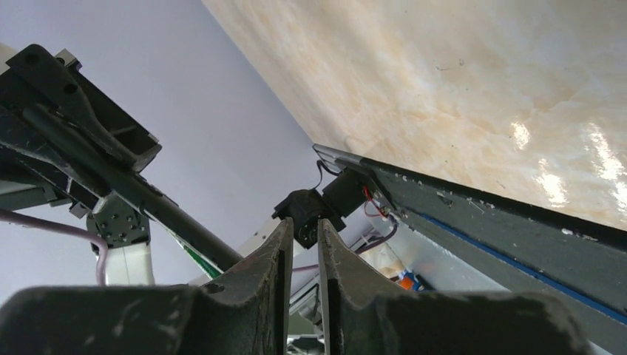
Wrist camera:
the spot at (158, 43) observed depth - 73.0cm
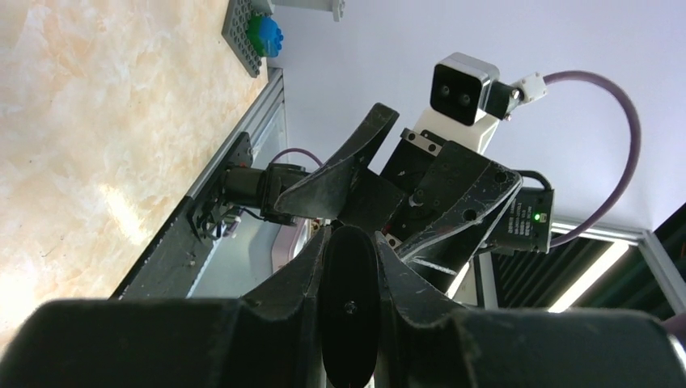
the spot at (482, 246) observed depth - 30.6cm
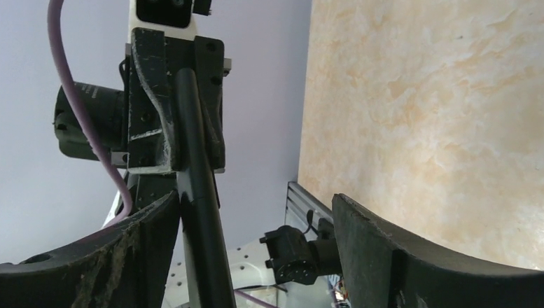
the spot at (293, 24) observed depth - 75.0cm
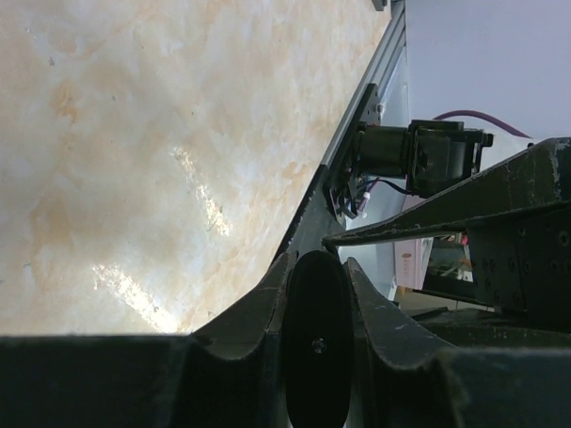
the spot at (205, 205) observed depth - 25.7cm
